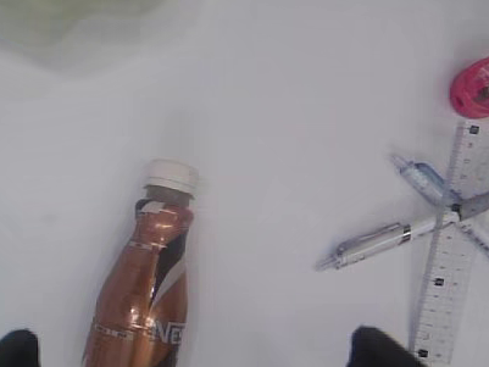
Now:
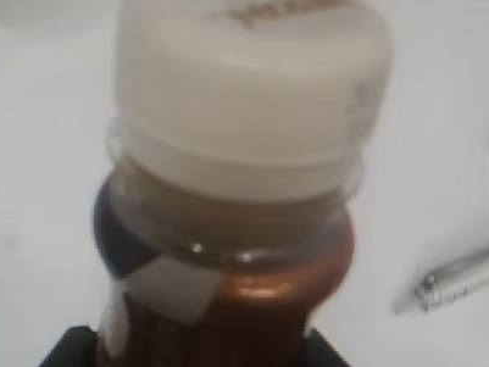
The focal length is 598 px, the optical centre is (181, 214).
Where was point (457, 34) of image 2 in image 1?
[371, 77]
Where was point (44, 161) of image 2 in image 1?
[79, 162]
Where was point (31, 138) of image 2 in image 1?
[70, 145]
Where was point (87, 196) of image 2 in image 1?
[109, 187]
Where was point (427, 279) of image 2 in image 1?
[339, 248]
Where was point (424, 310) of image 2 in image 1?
[336, 268]
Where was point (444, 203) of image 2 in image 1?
[355, 196]
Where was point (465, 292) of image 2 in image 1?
[364, 257]
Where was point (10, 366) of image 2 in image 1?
[57, 302]
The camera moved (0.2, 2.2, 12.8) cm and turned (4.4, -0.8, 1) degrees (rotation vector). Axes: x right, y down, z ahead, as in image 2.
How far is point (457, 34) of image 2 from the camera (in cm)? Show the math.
Match in image 1: (371, 77)
Lens distortion: small
Without the rotation = (371, 77) rotated by (-4.4, 0.8, -1) degrees = (375, 121)
Disparity in y = 121 - 34 = 87 px
Pixels from centre = 121 - 214 = -93 px
Depth = (focal length * move down - pixels from centre * move ahead) / disparity = (598 * 2.2 - (-93) * 12.8) / 87 = (1315.6 - (-1190.4)) / 87 = 2506 / 87 = 28.8 cm
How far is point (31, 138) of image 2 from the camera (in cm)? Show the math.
Match in image 1: (70, 145)
Lens distortion: small
Without the rotation = (70, 145) rotated by (-4.4, 0.8, -1) degrees = (78, 193)
Disparity in y = 193 - 138 = 55 px
Pixels from centre = 193 - 214 = -21 px
Depth = (focal length * move down - pixels from centre * move ahead) / disparity = (598 * 2.2 - (-21) * 12.8) / 55 = (1315.6 - (-268.8)) / 55 = 1584.4 / 55 = 28.8 cm
